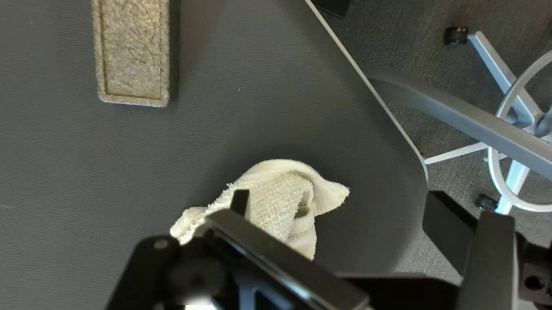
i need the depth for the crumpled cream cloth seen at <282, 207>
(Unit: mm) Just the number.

269

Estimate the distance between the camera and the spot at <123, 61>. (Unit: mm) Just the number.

226

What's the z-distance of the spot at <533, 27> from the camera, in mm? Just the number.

1102

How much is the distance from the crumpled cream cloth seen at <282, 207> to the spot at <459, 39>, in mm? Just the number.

1054

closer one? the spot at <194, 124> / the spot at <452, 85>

spot at <194, 124>

